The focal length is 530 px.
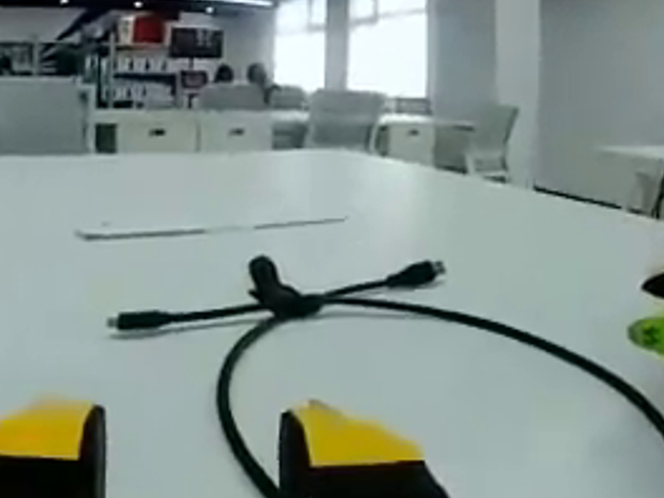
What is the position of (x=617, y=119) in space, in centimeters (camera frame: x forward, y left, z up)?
(439.8, -276.5, 102.9)

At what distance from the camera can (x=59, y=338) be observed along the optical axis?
267 mm

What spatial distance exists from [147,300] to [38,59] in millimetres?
5492

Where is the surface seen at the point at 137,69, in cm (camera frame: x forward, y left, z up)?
(475.8, 188.8, 176.7)

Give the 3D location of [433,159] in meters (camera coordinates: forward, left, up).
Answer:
(3.404, -0.677, 0.552)

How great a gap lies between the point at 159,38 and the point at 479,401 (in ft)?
17.878

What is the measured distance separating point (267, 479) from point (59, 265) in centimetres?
27.2

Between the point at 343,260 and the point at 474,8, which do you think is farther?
the point at 474,8

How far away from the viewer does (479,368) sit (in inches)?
11.33

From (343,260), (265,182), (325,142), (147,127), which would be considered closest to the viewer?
(343,260)

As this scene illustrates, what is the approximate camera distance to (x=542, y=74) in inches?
198.47

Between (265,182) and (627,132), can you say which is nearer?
(265,182)

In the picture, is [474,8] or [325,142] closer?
[325,142]

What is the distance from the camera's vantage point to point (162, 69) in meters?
4.824

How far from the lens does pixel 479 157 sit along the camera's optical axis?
3456mm

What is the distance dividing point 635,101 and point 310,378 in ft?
16.582

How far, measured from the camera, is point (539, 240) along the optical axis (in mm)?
558

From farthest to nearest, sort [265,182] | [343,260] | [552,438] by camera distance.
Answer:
[265,182] > [343,260] > [552,438]

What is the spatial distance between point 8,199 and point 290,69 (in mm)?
5402

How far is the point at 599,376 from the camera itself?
271 millimetres

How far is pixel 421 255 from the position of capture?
0.485 meters

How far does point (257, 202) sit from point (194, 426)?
462mm

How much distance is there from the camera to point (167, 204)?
602mm
